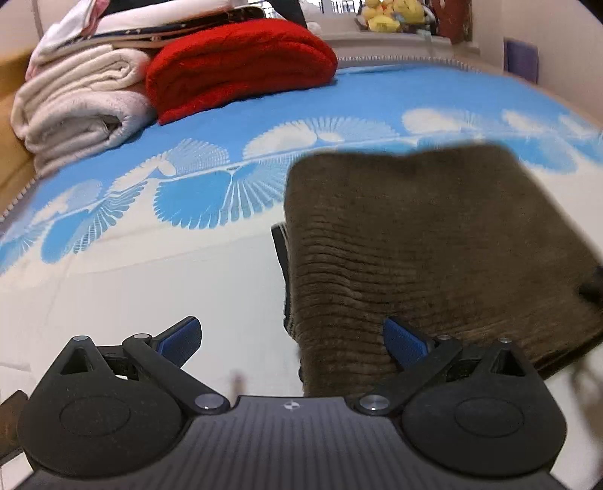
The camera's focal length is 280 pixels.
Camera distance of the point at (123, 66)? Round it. 60 cm, roughly.
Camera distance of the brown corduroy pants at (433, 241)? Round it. 19 cm, roughly.
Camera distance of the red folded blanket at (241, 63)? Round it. 64 cm, roughly.
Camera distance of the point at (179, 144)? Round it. 55 cm, roughly.
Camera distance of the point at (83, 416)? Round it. 4 cm, roughly.
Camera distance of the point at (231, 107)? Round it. 70 cm, roughly.
